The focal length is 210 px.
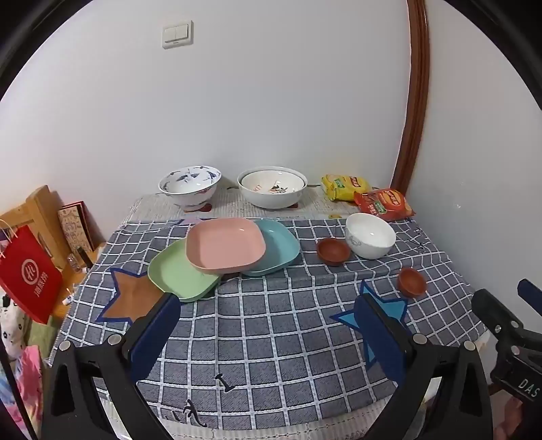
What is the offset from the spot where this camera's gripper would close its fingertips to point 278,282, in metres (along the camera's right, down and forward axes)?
(0.020, 0.047, 0.226)

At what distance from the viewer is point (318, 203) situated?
0.612 metres

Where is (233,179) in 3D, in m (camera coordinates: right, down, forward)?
(-0.113, -0.185, 0.671)

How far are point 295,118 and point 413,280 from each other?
0.555 m

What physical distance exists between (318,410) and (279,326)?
0.494ft

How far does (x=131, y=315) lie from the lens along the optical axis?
0.293 metres

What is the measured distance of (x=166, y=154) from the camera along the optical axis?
0.578m

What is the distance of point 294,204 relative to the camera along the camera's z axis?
60.0 centimetres

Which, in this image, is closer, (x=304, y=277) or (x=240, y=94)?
(x=304, y=277)

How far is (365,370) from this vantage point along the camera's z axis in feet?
0.797

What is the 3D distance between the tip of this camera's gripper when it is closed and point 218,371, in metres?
0.205

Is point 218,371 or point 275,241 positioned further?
point 275,241

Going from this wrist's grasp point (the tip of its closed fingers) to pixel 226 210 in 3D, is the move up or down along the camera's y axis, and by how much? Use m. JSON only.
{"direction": "up", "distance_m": 0.103}

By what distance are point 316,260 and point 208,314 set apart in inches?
9.58

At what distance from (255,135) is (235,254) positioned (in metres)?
0.402

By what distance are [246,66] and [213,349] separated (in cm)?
68.3

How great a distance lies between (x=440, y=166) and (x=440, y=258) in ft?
1.120

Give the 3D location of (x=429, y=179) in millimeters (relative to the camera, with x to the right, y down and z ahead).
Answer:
(596, -207, 578)

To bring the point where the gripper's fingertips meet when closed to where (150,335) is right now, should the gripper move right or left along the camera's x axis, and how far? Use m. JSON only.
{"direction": "left", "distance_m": 0.050}

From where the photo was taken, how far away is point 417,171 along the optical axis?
62.9 cm

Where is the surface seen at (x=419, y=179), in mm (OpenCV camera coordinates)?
(588, -217, 630)

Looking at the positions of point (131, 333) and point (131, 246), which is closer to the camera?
point (131, 333)

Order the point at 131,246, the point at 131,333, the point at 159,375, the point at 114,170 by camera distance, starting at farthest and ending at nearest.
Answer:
the point at 114,170 > the point at 131,246 > the point at 159,375 > the point at 131,333

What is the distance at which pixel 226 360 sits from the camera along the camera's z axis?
0.257 metres

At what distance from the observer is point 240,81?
481 mm

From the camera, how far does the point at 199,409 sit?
19.4 cm

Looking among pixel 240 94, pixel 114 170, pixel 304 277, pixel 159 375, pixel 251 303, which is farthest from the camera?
pixel 114 170
